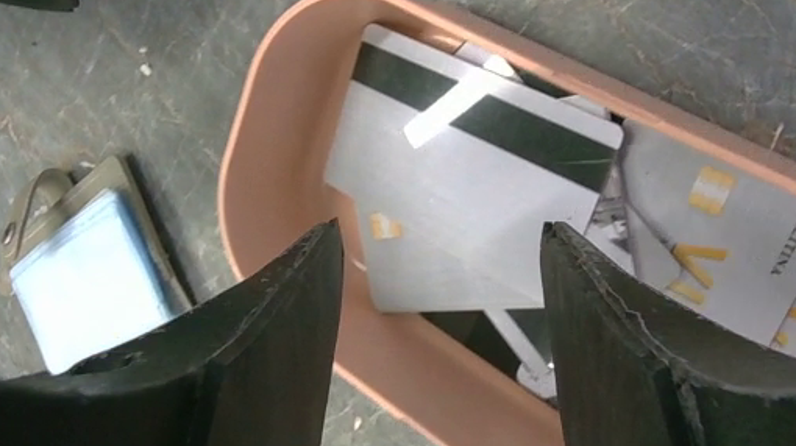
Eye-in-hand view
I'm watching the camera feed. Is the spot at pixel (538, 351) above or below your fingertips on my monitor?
below
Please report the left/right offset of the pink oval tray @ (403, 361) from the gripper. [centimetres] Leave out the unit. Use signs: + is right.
-1.1
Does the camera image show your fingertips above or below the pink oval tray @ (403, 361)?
above
